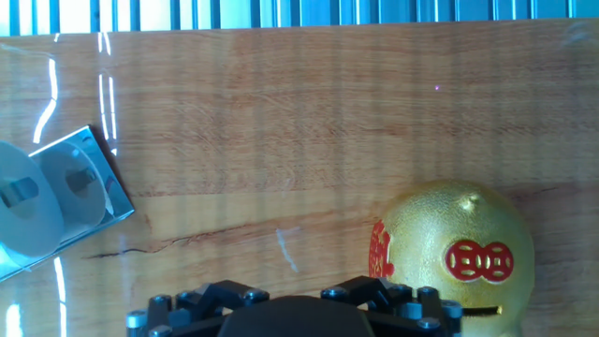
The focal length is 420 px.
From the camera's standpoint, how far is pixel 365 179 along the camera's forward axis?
42.5cm

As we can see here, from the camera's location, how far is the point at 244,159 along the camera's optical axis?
424 mm

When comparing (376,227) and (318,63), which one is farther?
(318,63)

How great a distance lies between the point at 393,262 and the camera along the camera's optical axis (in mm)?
329

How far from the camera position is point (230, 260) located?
1.391ft

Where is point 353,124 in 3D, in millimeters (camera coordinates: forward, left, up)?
(426, -51, 41)

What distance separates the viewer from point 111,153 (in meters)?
0.423

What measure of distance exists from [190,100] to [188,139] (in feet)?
0.129

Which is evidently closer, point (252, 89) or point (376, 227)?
point (376, 227)

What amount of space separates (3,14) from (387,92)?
1.298 ft

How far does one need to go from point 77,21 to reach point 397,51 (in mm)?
322

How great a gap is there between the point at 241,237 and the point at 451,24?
0.984 feet

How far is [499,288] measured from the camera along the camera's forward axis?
11.72 inches

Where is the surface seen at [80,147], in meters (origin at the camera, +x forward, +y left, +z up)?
(0.418, 0.218, 0.017)

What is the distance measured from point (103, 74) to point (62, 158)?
0.302 feet

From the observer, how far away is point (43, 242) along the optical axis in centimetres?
36.1

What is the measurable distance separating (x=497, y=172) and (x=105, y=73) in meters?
0.405

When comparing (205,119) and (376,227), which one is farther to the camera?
(205,119)

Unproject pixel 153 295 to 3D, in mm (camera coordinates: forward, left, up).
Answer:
(422, 149, -130)

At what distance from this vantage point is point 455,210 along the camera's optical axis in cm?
32.0

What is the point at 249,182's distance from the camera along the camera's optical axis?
424 mm
